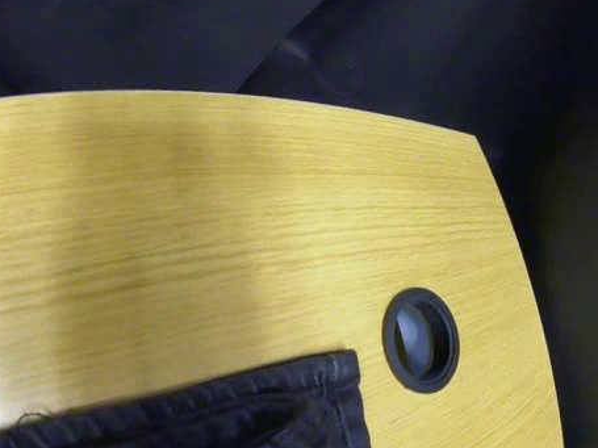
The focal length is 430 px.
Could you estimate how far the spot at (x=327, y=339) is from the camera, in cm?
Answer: Around 20.0 cm.
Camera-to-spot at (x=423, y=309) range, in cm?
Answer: 24.4 cm.
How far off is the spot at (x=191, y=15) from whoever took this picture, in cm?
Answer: It's 48.3 cm away.
